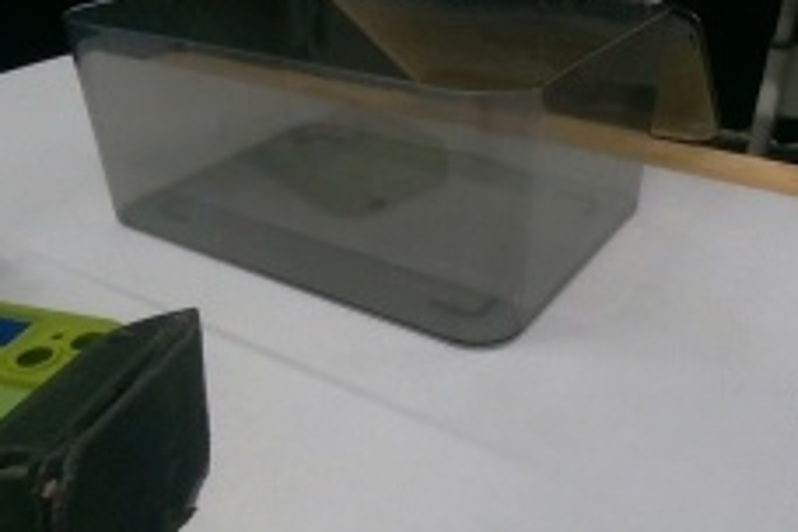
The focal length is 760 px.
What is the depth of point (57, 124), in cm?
49.8
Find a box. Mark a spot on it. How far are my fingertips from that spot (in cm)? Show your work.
Where the fingertips would meet: at (492, 358), depth ≈ 11.2 cm
Box: at (348, 113), depth ≈ 26.2 cm
Ahead = object depth − fingertip depth = 26.2 − 11.2 = 15.0 cm
Right of the fingertips ≈ -3.8 cm
Down from the fingertips ≈ -7.5 cm
Distance = √(ahead² + right² + down²) = √(15.0² + (-3.8)² + (-7.5)²) = 17.2 cm
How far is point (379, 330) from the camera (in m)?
0.298
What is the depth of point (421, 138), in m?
0.251
